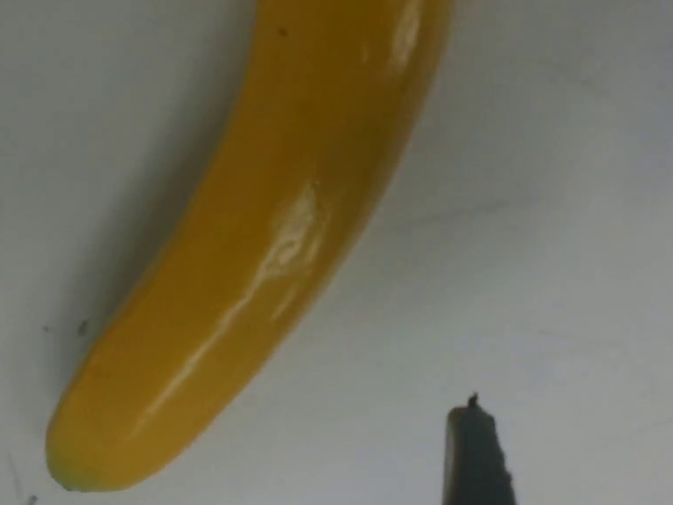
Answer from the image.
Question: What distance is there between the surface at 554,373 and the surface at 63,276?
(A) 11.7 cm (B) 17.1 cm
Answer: (A)

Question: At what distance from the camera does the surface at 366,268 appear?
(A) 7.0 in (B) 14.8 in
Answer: (A)

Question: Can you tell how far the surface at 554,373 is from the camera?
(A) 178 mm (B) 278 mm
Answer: (A)

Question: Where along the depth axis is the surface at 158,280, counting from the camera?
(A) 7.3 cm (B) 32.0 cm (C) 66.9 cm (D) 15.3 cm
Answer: (D)

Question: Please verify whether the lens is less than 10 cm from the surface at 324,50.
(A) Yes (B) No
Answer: (B)

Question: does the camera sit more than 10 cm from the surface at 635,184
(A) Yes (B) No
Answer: (A)

